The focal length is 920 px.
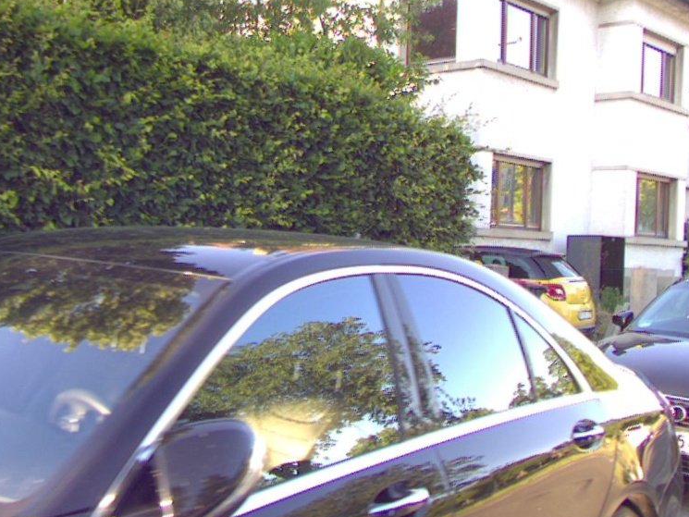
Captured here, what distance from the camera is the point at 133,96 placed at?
271 inches

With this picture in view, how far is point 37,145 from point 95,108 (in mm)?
651

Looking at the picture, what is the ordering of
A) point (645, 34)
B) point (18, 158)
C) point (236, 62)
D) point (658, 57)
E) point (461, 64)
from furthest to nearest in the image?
point (658, 57)
point (645, 34)
point (461, 64)
point (236, 62)
point (18, 158)

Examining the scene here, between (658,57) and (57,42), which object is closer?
(57,42)

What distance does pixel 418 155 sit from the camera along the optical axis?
9951 mm

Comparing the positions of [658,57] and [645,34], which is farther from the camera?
[658,57]

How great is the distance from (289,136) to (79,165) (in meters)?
2.29

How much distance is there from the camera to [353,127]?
8926 millimetres

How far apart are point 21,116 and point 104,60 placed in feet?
3.17

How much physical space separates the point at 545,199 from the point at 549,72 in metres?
2.46

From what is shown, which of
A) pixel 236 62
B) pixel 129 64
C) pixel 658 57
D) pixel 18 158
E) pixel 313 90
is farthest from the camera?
pixel 658 57

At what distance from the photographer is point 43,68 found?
20.1 ft

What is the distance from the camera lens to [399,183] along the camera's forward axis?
9.43 m

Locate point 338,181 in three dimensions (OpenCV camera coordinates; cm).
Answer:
(-9, -69, 875)

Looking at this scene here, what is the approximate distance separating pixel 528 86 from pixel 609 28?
3605 mm

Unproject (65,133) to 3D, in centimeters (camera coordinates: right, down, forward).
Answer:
(-199, -86, 635)

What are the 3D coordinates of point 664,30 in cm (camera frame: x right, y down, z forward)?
(688, -491, 2264)

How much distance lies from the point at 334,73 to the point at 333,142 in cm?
166

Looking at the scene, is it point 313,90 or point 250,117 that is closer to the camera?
point 250,117

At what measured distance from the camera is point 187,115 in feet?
23.7

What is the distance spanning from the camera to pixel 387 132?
9.51 m

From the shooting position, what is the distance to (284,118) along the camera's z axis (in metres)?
8.15

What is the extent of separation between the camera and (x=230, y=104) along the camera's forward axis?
7.68m
